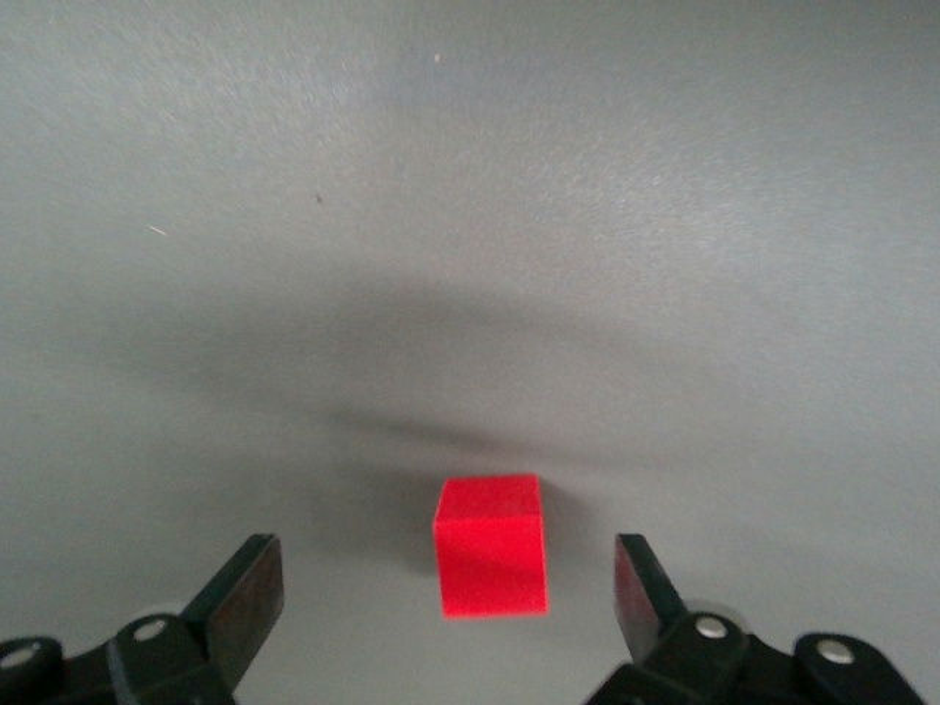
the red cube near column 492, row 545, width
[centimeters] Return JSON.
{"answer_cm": 4}
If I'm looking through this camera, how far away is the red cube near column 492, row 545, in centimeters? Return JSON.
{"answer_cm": 18}
